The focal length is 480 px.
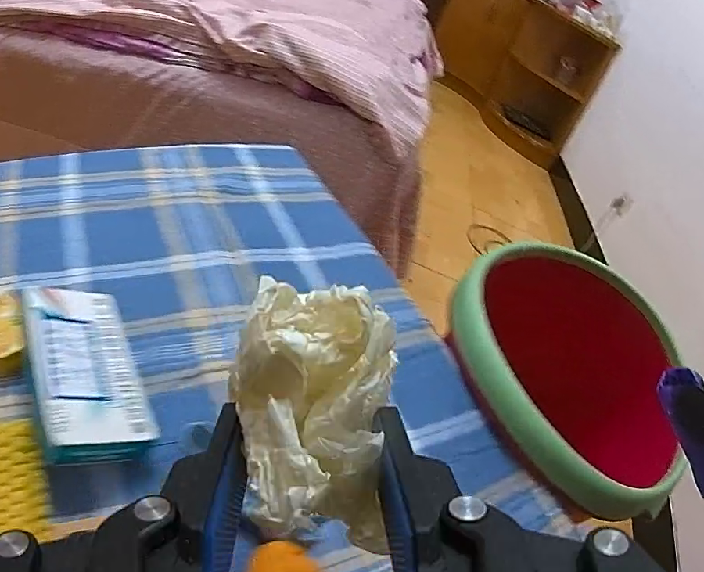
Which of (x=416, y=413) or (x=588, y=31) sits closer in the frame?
(x=416, y=413)

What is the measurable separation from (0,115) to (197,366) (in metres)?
1.002

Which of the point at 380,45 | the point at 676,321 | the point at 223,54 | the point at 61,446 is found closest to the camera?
the point at 61,446

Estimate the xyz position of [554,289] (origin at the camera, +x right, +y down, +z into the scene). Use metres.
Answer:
(0.191, 0.003, 0.427)

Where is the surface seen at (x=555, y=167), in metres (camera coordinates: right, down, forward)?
(1.077, -0.623, 2.319)

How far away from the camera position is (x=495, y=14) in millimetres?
2457

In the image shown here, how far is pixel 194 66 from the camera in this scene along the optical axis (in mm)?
776

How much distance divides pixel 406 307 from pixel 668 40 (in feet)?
6.585

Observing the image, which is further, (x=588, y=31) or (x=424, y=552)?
(x=588, y=31)

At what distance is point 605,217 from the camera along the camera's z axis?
66.48 inches

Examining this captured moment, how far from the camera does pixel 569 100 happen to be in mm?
2309

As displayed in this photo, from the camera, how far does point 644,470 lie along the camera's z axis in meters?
0.339

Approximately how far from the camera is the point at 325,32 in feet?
2.631

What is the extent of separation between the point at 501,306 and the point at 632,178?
60.92 inches

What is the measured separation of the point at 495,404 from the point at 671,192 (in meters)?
1.475

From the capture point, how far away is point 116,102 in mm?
782

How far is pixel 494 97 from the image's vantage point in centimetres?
258.6

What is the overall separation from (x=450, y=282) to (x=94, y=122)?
100.9cm

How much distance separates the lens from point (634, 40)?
5.786ft

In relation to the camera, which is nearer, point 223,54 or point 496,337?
point 496,337

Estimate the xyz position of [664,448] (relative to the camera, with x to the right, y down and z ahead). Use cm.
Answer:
(26.9, 13.5, 33.0)

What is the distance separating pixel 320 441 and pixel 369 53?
2.776ft

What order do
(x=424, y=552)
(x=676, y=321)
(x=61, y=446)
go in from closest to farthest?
1. (x=424, y=552)
2. (x=61, y=446)
3. (x=676, y=321)
